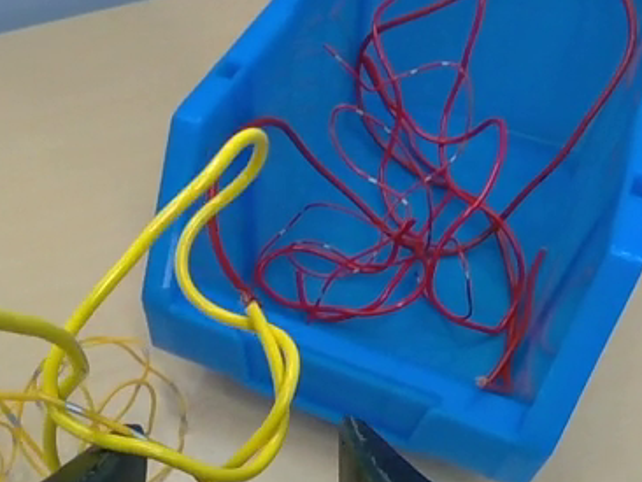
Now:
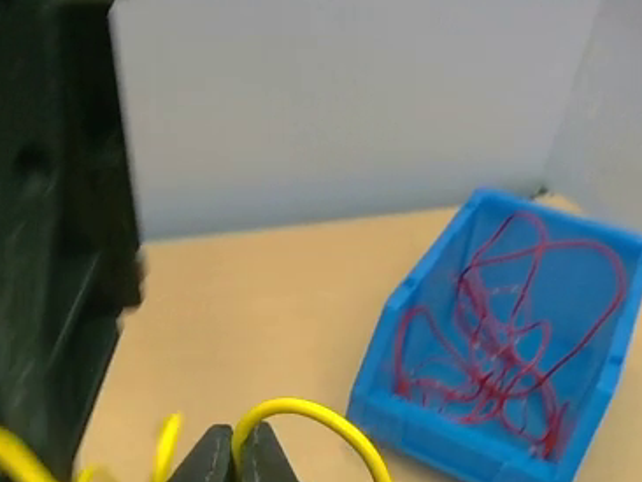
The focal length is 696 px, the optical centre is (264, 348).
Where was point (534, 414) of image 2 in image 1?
[488, 282]
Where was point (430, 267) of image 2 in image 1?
[273, 32]
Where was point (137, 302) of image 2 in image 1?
moved
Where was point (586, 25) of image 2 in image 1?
out of view
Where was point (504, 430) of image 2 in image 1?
[438, 316]
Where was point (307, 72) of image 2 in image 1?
out of view
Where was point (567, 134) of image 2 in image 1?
out of view
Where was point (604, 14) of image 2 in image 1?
out of view
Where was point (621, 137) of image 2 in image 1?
out of view
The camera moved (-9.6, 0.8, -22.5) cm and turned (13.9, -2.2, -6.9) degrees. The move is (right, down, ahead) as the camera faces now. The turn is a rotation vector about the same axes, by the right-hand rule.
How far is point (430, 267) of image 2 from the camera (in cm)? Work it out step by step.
Match in image 1: (273, 32)
Lens distortion: small
Without the rotation = (273, 32) rotated by (-13.9, 2.2, 6.9) degrees = (324, 223)
Shift in x = 324 − 430 = -106 px
Pixels from centre = 324 − 264 = 60 px
Depth = (focal length × move right − pixels from centre × move ahead) / shift = (696 × (-9.6) − 60 × (-22.5)) / (-106) = (-6681.6 − (-1350)) / (-106) = -5331.6 / (-106) = 50.3 cm
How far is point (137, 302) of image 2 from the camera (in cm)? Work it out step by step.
Match in image 1: it moved, so can't triangulate
Depth ≈ 20.0 cm
